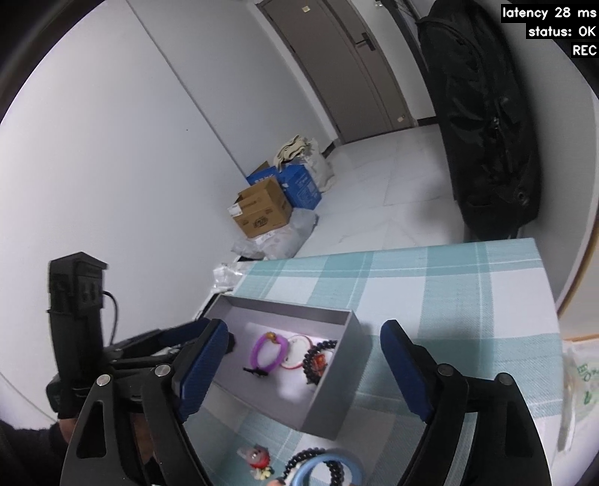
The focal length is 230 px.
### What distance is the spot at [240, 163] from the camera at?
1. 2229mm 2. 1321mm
2.

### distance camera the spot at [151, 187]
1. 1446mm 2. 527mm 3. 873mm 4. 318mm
3.

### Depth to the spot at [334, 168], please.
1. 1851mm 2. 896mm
1.

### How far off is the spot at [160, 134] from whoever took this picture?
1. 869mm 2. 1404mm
1.

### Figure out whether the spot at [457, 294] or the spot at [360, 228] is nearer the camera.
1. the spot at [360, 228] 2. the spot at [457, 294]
2.

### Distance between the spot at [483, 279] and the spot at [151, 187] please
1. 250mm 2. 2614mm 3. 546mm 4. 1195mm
4.

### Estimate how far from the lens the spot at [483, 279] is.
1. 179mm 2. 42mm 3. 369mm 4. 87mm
1.

